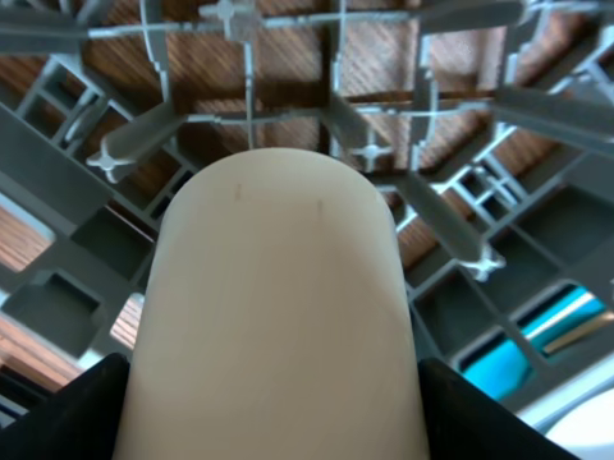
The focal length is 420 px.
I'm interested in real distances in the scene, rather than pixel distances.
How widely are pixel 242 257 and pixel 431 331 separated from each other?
0.161m

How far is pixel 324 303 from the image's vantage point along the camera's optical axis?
3.11 inches

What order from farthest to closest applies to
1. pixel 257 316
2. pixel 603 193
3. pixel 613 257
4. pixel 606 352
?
pixel 603 193 > pixel 613 257 > pixel 606 352 > pixel 257 316

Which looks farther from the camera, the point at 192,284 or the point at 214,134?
the point at 214,134

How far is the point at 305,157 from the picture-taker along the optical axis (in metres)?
0.102

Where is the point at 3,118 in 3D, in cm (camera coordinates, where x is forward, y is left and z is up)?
(17.2, 13.5, 5.0)

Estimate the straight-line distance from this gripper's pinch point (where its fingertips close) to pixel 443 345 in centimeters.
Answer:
13.5

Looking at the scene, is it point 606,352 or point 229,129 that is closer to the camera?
point 606,352

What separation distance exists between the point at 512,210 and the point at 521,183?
1.7cm

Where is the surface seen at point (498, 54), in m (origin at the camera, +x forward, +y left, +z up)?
(0.190, -0.084, 0.078)

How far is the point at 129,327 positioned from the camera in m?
0.152

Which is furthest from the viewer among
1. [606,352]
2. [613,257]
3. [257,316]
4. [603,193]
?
[603,193]

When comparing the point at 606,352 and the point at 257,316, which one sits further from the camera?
the point at 606,352

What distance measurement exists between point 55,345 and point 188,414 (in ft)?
0.280

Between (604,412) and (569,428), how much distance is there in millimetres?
24

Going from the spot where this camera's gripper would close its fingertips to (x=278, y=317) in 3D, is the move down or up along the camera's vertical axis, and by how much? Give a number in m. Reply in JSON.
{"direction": "up", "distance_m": 0.018}

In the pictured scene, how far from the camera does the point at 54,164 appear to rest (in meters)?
0.178

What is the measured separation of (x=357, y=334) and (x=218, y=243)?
0.110 ft

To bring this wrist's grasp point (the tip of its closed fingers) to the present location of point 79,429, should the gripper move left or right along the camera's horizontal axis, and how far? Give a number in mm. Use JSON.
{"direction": "left", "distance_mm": 30}

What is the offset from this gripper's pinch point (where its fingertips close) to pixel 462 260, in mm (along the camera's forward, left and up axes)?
(44, -59, 24)

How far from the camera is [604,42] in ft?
0.595

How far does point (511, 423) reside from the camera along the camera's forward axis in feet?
0.220

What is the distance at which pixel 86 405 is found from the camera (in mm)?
70

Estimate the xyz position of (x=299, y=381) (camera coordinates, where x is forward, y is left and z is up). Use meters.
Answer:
(0.070, 0.001, -0.026)

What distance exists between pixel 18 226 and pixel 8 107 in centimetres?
7.1

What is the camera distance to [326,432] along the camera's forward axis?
6.7cm

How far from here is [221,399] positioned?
6.8 centimetres
